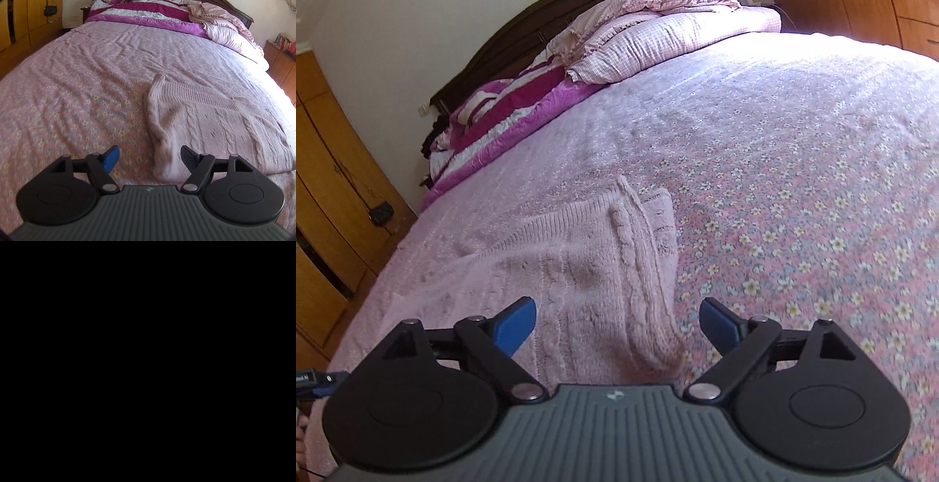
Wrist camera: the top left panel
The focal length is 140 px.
In terms of distance to the camera, which is greater: the small pale pink knitted sweater seen at 213,125 or the pink checked pillow seen at 227,35?
Farther: the pink checked pillow
Is the flowered bed sheet seen at 74,111 less than 300 mm away from where the picture was taken?
yes
I'd like to know which is nearer the camera: the point at 137,84 or the point at 261,62.
The point at 137,84 is closer to the camera.
Which one is more in the foreground, the point at 203,55 or the point at 74,114?
The point at 74,114 is nearer the lens.
How far is the point at 74,114 located from the small pale pink knitted sweater seen at 213,125?
That's roughly 267 mm.
Is the point at 164,91 more remote from the camera than the point at 94,147?
yes
